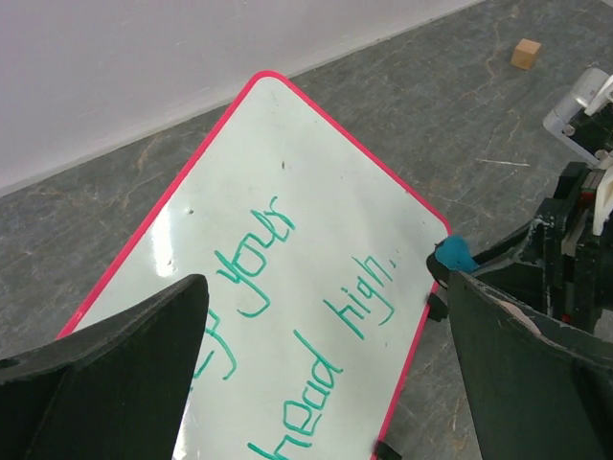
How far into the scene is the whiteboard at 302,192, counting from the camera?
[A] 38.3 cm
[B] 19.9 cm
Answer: A
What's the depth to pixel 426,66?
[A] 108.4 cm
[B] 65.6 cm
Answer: B
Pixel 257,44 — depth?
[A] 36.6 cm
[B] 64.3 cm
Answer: B
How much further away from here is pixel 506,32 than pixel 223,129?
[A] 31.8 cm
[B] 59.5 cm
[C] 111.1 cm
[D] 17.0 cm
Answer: A
